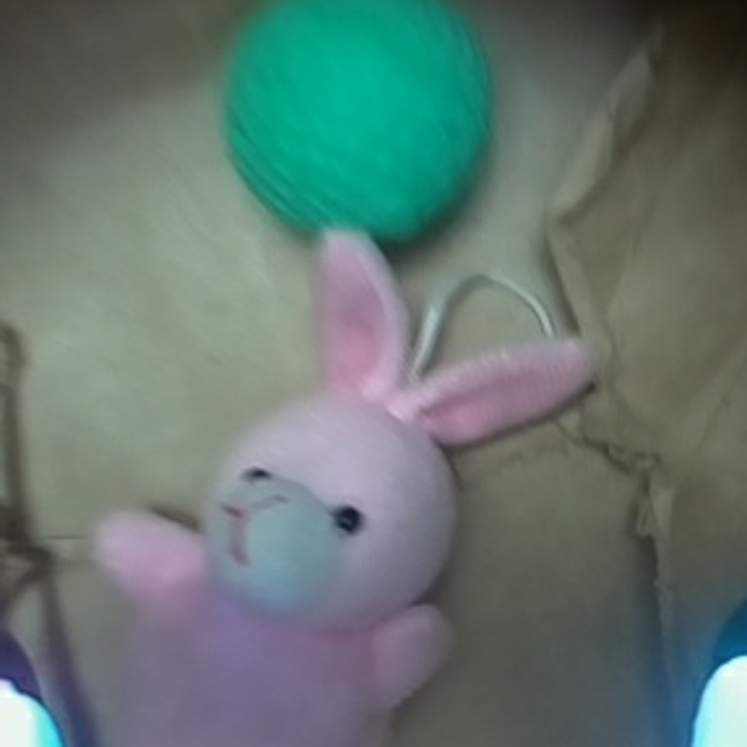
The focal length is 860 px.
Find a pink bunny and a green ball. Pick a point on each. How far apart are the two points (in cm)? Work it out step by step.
Pink bunny: at (285, 636), depth ~ 12.0 cm
Green ball: at (360, 79), depth ~ 11.2 cm
Offset in the image plane ~ 7.6 cm
Depth offset = 12.0 - 11.2 = 0.8 cm
Total distance = sqrt(offset in the image plane**2 + depth offset**2) = sqrt(7.6**2 + 0.8**2) = 7.6 cm
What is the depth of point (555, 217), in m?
0.132
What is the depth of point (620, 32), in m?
0.142
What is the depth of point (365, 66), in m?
0.112
